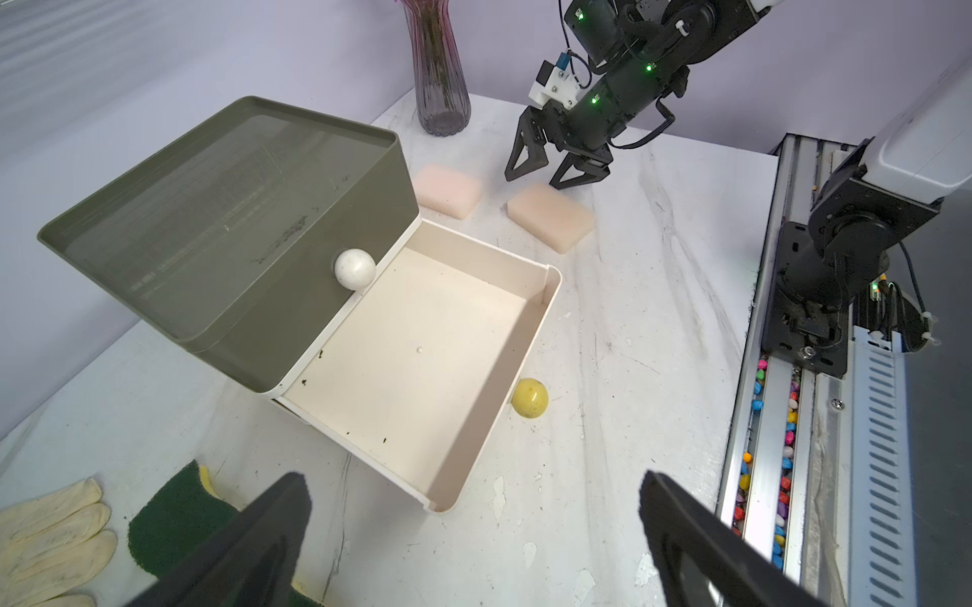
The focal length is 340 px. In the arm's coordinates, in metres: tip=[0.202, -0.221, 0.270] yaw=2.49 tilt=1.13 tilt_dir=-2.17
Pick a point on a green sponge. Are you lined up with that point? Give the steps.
Green sponge: at (184, 513)
Going straight down, the gripper lands at: (510, 551)
Error right in the picture ≈ -0.301 m
Error up in the picture ≈ 0.029 m
Picture right, in the arm's axes = (cos(yaw), sin(yaw)) = (cos(2.49), sin(2.49)) = (-0.795, 0.606)
Picture up, in the arm's axes = (-sin(yaw), cos(yaw)) = (-0.606, -0.795)
Move = error right * picture right + error up * picture up = -0.301 * (-0.795, 0.606) + 0.029 * (-0.606, -0.795) = (0.222, -0.205) m
Target = tip + move = (0.202, -0.221) + (0.222, -0.205) = (0.424, -0.426) m
Length of the move = sqrt(0.222^2 + (-0.205)^2) = 0.302 m
Lined up (within 0.02 m)? 0.302 >= 0.02, so no
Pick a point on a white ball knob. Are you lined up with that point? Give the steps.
White ball knob: at (356, 270)
Going straight down, the gripper lands at: (510, 551)
Error right in the picture ≈ -0.095 m
Error up in the picture ≈ 0.148 m
Picture right, in the arm's axes = (cos(yaw), sin(yaw)) = (cos(2.49), sin(2.49)) = (-0.795, 0.606)
Picture up, in the arm's axes = (-sin(yaw), cos(yaw)) = (-0.606, -0.795)
Move = error right * picture right + error up * picture up = -0.095 * (-0.795, 0.606) + 0.148 * (-0.606, -0.795) = (-0.014, -0.175) m
Target = tip + move = (0.202, -0.221) + (-0.014, -0.175) = (0.188, -0.396) m
Length of the move = sqrt((-0.014)^2 + (-0.175)^2) = 0.176 m
Lined up (within 0.02 m)? 0.176 >= 0.02, so no
